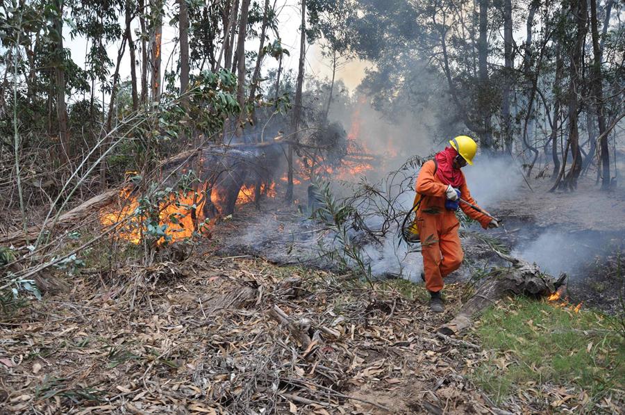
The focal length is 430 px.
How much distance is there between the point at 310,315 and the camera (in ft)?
13.2

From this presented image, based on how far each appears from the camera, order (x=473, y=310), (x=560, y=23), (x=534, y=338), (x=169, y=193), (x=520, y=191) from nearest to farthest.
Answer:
(x=534, y=338) < (x=473, y=310) < (x=169, y=193) < (x=560, y=23) < (x=520, y=191)

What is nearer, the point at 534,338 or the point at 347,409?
the point at 347,409

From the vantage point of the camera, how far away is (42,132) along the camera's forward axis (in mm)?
9695

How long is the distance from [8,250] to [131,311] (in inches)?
45.9

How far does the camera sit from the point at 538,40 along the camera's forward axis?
42.0ft

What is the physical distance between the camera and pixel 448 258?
459 cm

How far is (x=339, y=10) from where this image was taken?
18.7m

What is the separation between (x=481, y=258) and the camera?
732 cm

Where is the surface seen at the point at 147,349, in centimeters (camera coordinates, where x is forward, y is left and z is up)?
(326, 125, -108)

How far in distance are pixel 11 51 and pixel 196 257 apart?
3.19 meters

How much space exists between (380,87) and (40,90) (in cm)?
1927

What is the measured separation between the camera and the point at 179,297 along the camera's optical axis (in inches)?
179

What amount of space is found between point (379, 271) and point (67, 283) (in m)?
4.20

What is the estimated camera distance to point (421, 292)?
5.23 m

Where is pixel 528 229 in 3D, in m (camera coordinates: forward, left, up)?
(9.59, -4.81, -0.48)

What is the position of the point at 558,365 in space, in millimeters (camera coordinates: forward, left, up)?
(3080, -1766, -1131)

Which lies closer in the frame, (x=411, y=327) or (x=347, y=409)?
(x=347, y=409)

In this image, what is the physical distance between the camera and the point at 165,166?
6.64 meters

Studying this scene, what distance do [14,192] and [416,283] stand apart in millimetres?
6337

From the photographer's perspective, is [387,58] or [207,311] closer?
[207,311]

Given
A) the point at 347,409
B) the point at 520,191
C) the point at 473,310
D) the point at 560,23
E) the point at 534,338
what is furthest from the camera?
the point at 520,191

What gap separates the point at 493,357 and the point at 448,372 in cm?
42
